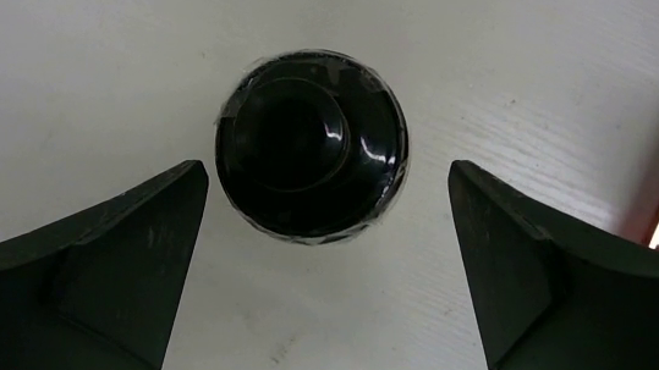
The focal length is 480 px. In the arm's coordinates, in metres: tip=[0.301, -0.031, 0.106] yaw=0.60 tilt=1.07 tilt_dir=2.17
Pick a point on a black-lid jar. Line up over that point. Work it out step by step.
Black-lid jar: pixel (313, 139)
Where the gripper would land: (325, 172)
Offset right in the picture: about -0.002 m
Offset up in the picture: about 0.004 m
Picture right, in the arm's axes = (cos(yaw), sin(yaw)) = (cos(0.60), sin(0.60)) = (0.825, 0.565)
Picture up, in the arm's axes = (-sin(yaw), cos(yaw)) = (-0.565, 0.825)
Move = offset right * picture right + offset up * picture up = -0.002 * (0.825, 0.565) + 0.004 * (-0.565, 0.825) = (-0.004, 0.002) m
New position = tip + move = (0.301, -0.031) + (-0.004, 0.002) = (0.297, -0.029) m
Distance to move = sqrt((-0.004)^2 + 0.002^2) = 0.004 m
Lined up already (within 0.02 m)? 0.004 < 0.02, so yes
